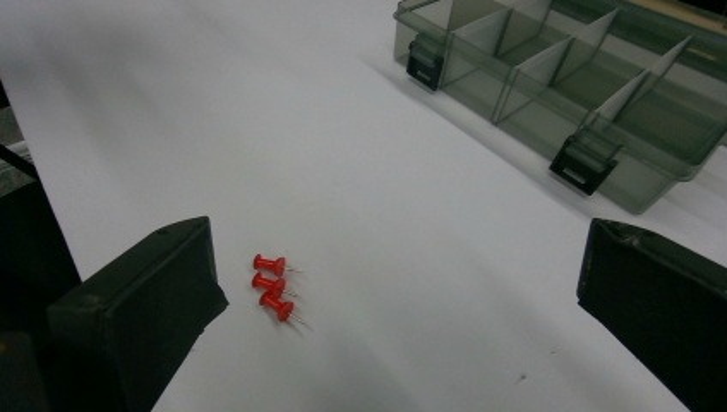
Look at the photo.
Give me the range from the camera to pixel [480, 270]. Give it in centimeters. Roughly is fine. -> Pixel [480, 270] sits about 18 cm away.
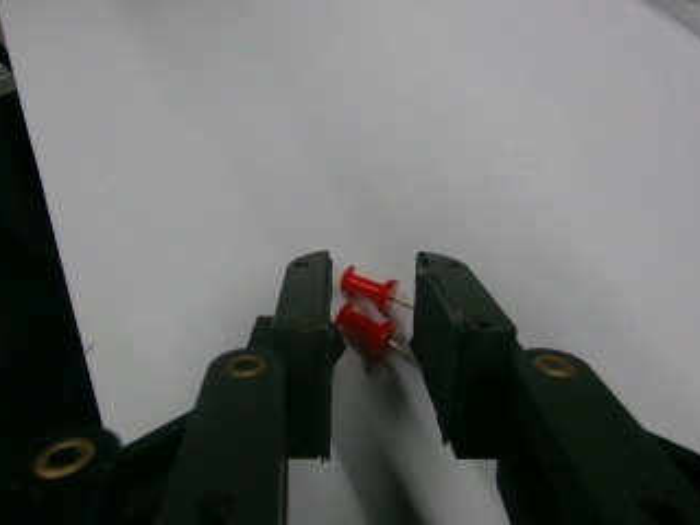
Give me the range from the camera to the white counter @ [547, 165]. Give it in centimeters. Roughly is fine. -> The white counter @ [547, 165] sits about 14 cm away.
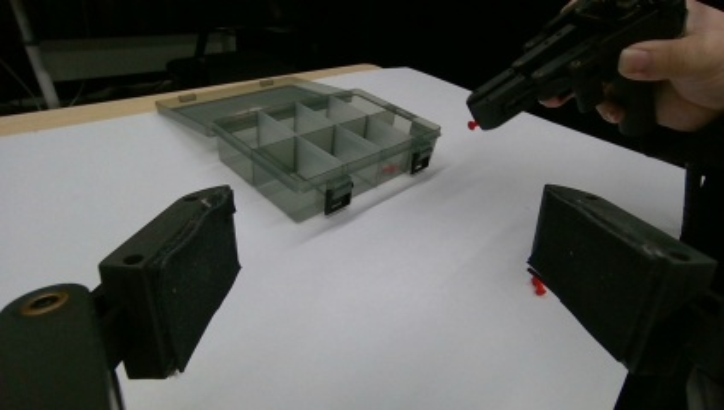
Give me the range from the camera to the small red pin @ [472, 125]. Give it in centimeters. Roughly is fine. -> The small red pin @ [472, 125] sits about 28 cm away.
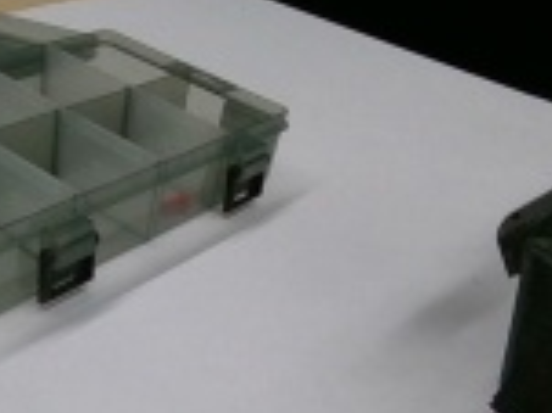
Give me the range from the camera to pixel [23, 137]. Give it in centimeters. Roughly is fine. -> Pixel [23, 137] sits about 35 cm away.
